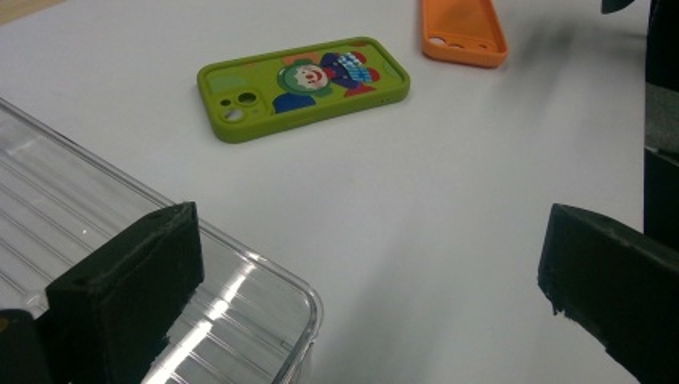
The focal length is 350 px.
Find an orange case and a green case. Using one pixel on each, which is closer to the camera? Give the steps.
Orange case: at (463, 36), depth ~ 32.7 cm
Green case: at (269, 92), depth ~ 24.5 cm
Comparison: 24.5 < 32.7
Answer: green case
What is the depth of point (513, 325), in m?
0.169
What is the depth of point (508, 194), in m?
0.219
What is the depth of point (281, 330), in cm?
15.9
